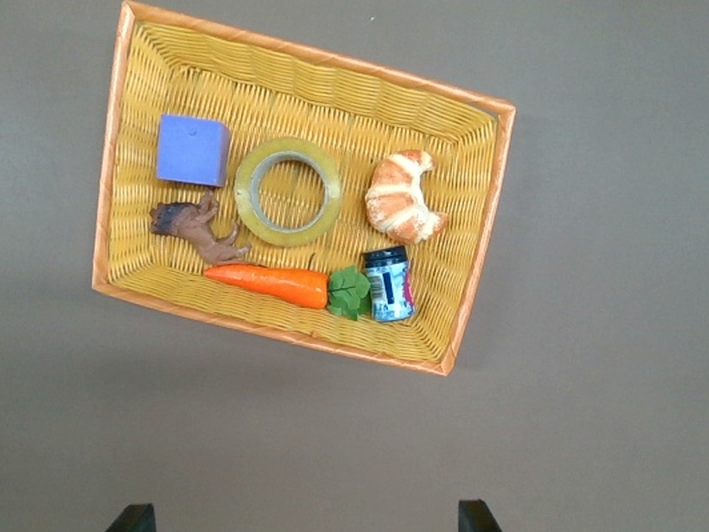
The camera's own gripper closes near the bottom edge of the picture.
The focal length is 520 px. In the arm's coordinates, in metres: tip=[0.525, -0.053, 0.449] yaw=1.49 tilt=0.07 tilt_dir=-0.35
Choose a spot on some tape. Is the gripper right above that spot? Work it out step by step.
Tape: pixel (281, 150)
Going straight down, the gripper lands at: (336, 307)
Error right in the picture: about -0.055 m
Error up in the picture: about 0.167 m
Picture right, in the arm's axes = (cos(yaw), sin(yaw)) = (cos(1.49), sin(1.49)) = (0.081, 0.997)
Picture up, in the arm's axes = (-sin(yaw), cos(yaw)) = (-0.997, 0.081)
Move = error right * picture right + error up * picture up = -0.055 * (0.081, 0.997) + 0.167 * (-0.997, 0.081) = (-0.171, -0.041) m
New position = tip + move = (0.525, -0.053) + (-0.171, -0.041) = (0.354, -0.094) m
Length of the move = sqrt((-0.171)^2 + (-0.041)^2) = 0.176 m
Lined up (within 0.02 m)? 0.176 >= 0.02, so no
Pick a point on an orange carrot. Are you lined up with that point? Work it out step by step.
Orange carrot: pixel (303, 287)
Going straight down, the gripper lands at: (336, 307)
Error right in the picture: about -0.036 m
Error up in the picture: about 0.022 m
Picture right, in the arm's axes = (cos(yaw), sin(yaw)) = (cos(1.49), sin(1.49)) = (0.081, 0.997)
Picture up, in the arm's axes = (-sin(yaw), cos(yaw)) = (-0.997, 0.081)
Move = error right * picture right + error up * picture up = -0.036 * (0.081, 0.997) + 0.022 * (-0.997, 0.081) = (-0.025, -0.034) m
New position = tip + move = (0.525, -0.053) + (-0.025, -0.034) = (0.500, -0.087) m
Length of the move = sqrt((-0.025)^2 + (-0.034)^2) = 0.042 m
Lined up (within 0.02 m)? 0.042 >= 0.02, so no
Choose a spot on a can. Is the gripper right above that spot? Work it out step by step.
Can: pixel (385, 266)
Going straight down, the gripper lands at: (336, 307)
Error right in the picture: about 0.054 m
Error up in the picture: about 0.045 m
Picture right, in the arm's axes = (cos(yaw), sin(yaw)) = (cos(1.49), sin(1.49)) = (0.081, 0.997)
Picture up, in the arm's axes = (-sin(yaw), cos(yaw)) = (-0.997, 0.081)
Move = error right * picture right + error up * picture up = 0.054 * (0.081, 0.997) + 0.045 * (-0.997, 0.081) = (-0.040, 0.057) m
New position = tip + move = (0.525, -0.053) + (-0.040, 0.057) = (0.485, 0.004) m
Length of the move = sqrt((-0.040)^2 + 0.057^2) = 0.070 m
Lined up (within 0.02 m)? 0.070 >= 0.02, so no
